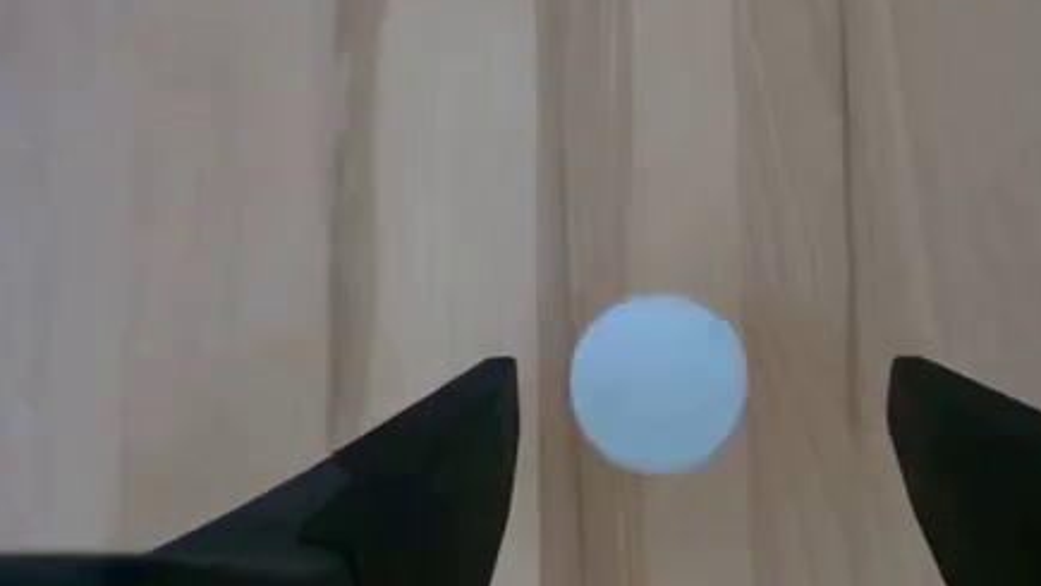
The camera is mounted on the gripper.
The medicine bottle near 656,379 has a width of 2.6 centimeters.
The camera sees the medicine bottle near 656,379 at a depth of 11.5 centimeters.
